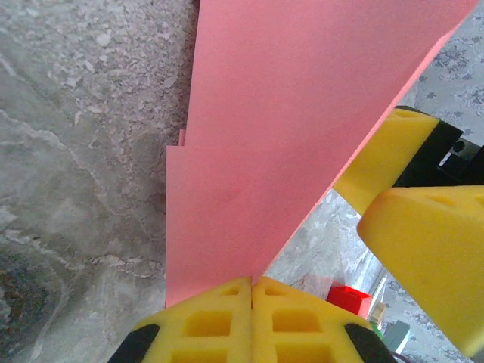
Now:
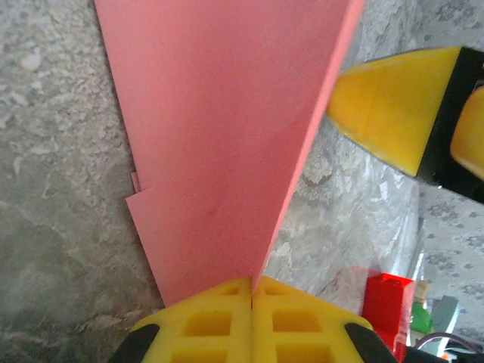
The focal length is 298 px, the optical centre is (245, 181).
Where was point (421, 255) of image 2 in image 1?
[384, 279]
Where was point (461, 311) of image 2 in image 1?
[411, 337]
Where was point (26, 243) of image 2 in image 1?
[70, 181]
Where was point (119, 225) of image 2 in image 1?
[138, 184]
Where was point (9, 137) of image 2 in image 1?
[76, 94]
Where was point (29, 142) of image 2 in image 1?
[89, 101]
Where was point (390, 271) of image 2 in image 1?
[353, 286]
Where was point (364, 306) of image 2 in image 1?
hidden
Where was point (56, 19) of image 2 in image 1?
[127, 10]
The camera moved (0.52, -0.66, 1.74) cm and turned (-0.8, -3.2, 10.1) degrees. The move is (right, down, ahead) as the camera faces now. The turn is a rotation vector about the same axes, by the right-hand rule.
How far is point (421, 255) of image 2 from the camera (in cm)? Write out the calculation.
Same point in image 1: (384, 279)
Lens distortion: small
Without the rotation = (384, 279) rotated by (0.8, 3.2, -10.1) degrees = (419, 249)
Shift in y = 249 - 255 = -6 px, too small to triangulate
Depth by eye ≈ 58.5 cm
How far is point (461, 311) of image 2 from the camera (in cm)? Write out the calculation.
Same point in image 1: (411, 337)
Lens distortion: small
Without the rotation = (411, 337) rotated by (0.8, 3.2, -10.1) degrees = (458, 303)
Shift in y = 303 - 311 = -8 px, too small to triangulate
Depth by eye ≈ 61.4 cm
